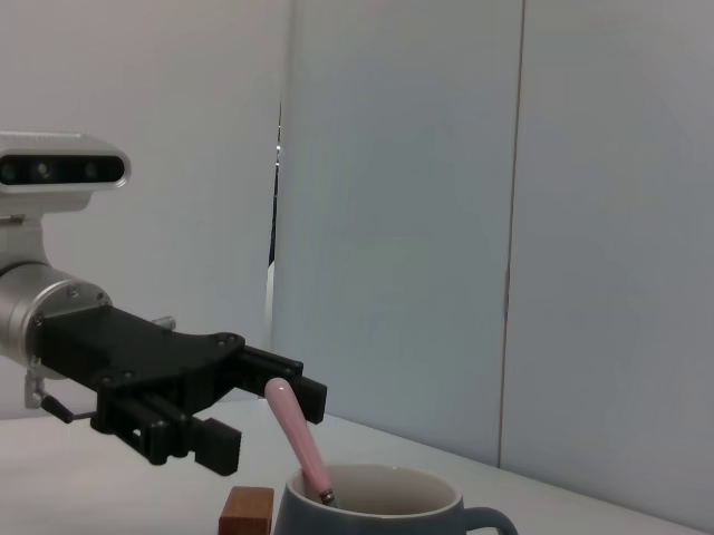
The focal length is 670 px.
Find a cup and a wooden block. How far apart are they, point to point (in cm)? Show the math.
Cup: at (385, 501), depth: about 31.7 cm
Wooden block: at (247, 515), depth: about 42.7 cm
Offset across the image: about 9.5 cm
Depth offset = 42.7 - 31.7 = 11.0 cm
Total distance = sqrt(offset across the image^2 + depth offset^2) = sqrt(9.5^2 + 11.0^2) = 14.5 cm
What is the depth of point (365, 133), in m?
0.889
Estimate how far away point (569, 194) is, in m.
0.670
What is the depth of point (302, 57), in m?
0.994
